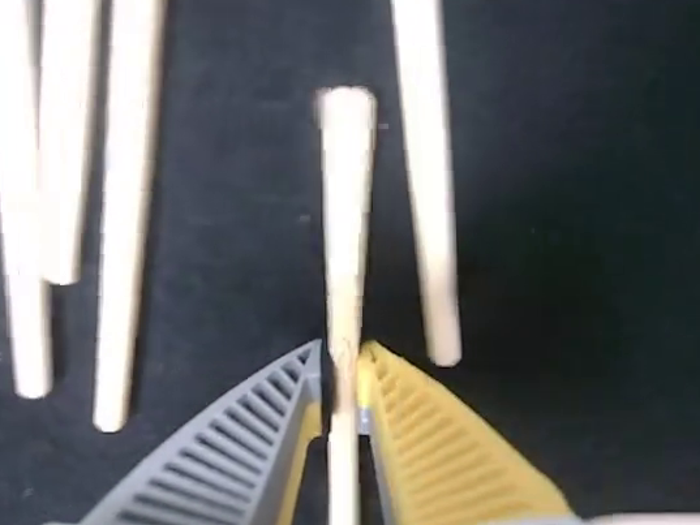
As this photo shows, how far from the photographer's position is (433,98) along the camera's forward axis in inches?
3.85

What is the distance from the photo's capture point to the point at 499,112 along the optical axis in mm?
99

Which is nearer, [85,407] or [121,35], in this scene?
[121,35]

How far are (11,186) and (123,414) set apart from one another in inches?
2.01

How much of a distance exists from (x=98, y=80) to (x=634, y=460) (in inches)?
5.13

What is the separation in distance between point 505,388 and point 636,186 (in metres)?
0.047

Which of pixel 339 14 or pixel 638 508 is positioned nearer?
pixel 339 14

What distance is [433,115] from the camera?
0.099 meters

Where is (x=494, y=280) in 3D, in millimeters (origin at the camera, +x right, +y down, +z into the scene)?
(27, 3, 112)

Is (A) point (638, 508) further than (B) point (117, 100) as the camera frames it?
Yes

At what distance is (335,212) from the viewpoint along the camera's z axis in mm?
106

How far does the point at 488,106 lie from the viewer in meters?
0.099

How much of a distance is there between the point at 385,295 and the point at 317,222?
0.064 ft

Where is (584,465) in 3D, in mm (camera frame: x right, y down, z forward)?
(52, 45, 130)

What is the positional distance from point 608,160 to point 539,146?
12mm

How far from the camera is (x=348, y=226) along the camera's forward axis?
107 mm

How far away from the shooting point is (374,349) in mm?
117

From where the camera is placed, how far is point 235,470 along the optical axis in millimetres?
91

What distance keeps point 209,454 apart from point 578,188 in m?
0.077

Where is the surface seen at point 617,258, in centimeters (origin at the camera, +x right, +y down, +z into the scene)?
(5.0, -0.1, 11.0)

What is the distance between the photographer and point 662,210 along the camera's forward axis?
105 millimetres
